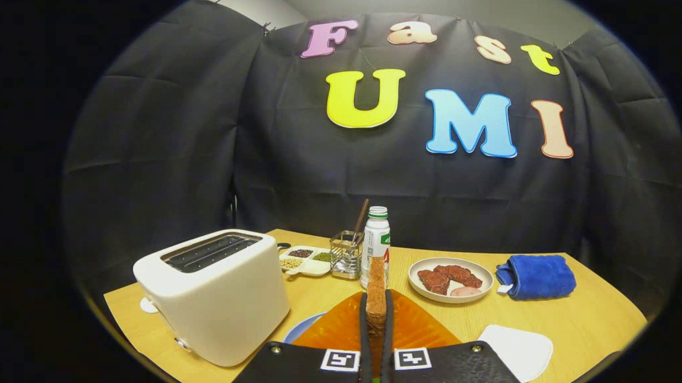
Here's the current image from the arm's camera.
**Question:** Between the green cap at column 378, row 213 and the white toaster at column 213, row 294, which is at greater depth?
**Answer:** the green cap

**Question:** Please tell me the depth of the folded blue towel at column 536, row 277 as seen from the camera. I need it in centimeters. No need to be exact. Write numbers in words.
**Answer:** twenty-six centimetres

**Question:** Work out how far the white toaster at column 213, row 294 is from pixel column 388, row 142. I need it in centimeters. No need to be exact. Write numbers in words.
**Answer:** seventy centimetres

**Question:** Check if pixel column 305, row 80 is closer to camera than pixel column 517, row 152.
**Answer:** no

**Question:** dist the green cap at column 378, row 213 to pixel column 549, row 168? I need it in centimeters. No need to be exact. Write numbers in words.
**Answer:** seventy-three centimetres

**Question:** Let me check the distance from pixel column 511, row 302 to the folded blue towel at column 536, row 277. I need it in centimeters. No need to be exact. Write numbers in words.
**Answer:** eight centimetres

